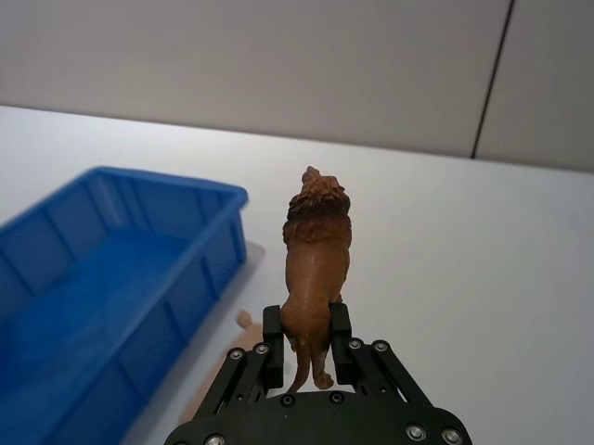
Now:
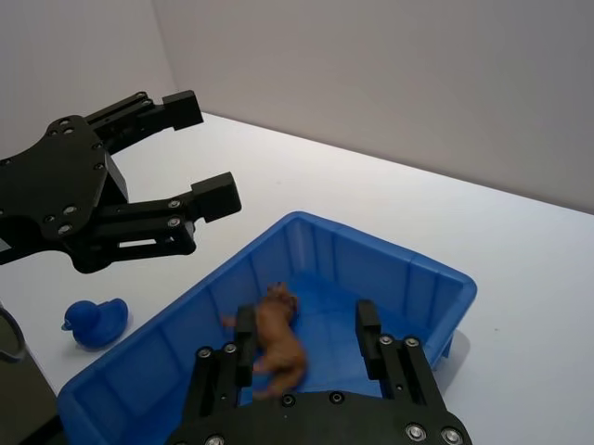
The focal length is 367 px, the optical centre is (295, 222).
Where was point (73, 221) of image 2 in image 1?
out of view
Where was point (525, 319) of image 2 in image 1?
hidden
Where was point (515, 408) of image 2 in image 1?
hidden
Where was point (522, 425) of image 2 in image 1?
hidden
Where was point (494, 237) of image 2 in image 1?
[292, 173]
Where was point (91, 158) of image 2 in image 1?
out of view
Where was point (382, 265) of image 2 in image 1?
[178, 197]
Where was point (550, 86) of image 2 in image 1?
[312, 43]
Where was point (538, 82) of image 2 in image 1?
[303, 40]
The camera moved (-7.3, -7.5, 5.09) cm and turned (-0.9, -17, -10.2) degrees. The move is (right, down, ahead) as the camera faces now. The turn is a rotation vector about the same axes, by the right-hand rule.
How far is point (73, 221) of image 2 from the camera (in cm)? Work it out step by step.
Match in image 1: out of view, so can't triangulate
Depth by eye ~ 14.4 cm
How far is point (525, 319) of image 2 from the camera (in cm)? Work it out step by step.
Match in image 1: hidden, so can't triangulate
Depth by eye ~ 31.6 cm
